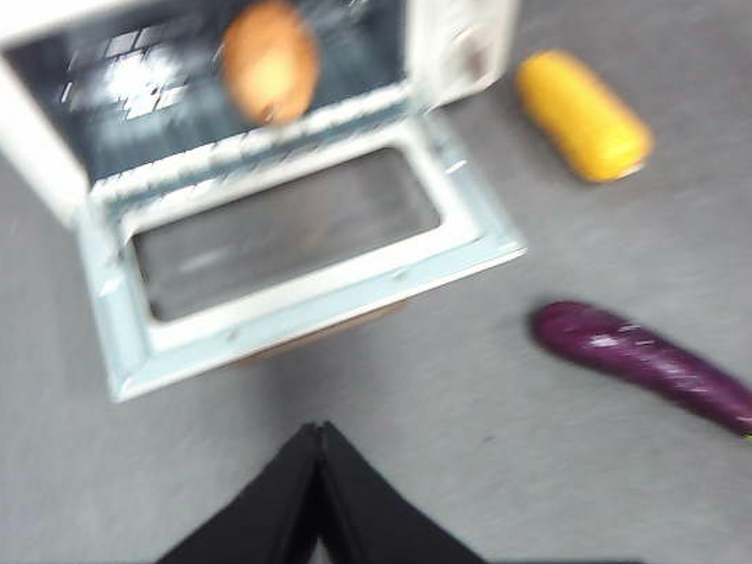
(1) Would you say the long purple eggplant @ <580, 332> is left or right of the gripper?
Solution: right
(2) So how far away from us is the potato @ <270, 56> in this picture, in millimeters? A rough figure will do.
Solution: 414
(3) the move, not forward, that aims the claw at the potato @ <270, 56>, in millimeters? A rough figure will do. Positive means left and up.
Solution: [31, 85]
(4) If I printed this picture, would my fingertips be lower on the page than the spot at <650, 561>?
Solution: no
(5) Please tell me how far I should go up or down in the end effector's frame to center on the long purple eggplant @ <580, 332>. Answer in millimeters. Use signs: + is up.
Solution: -85
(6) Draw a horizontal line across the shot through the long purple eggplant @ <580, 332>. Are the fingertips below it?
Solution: yes
